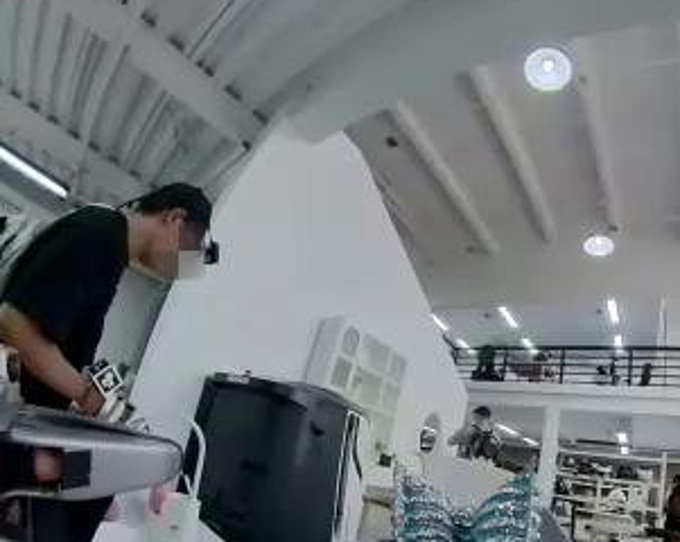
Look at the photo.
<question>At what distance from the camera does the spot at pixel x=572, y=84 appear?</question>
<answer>376 centimetres.</answer>
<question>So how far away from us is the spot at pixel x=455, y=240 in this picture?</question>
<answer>699 centimetres.</answer>
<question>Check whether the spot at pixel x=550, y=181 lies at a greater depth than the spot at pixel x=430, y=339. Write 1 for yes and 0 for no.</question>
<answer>1</answer>
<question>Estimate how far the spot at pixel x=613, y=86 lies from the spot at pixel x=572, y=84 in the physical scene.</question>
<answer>52 centimetres.</answer>
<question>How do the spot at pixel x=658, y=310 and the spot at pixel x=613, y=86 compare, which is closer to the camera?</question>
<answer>The spot at pixel x=613, y=86.</answer>
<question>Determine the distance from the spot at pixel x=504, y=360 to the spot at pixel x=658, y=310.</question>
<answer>299 centimetres.</answer>
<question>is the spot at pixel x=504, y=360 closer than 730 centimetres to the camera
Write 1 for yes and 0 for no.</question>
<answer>1</answer>
